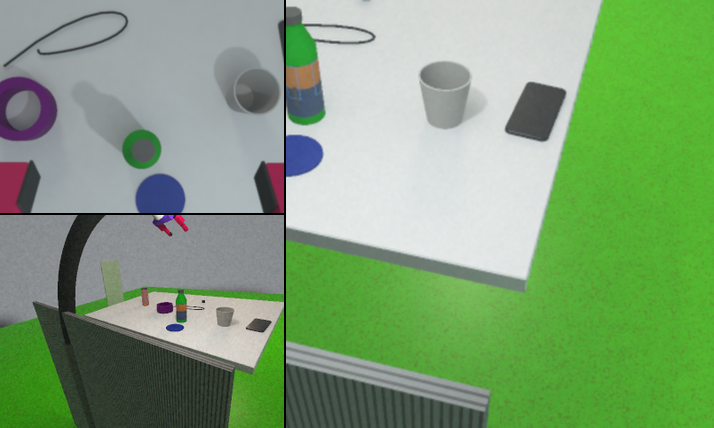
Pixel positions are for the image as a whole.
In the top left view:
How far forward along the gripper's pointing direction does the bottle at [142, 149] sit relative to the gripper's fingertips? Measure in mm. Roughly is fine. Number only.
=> 166
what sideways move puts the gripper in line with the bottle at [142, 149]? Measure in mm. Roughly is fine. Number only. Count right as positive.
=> -9
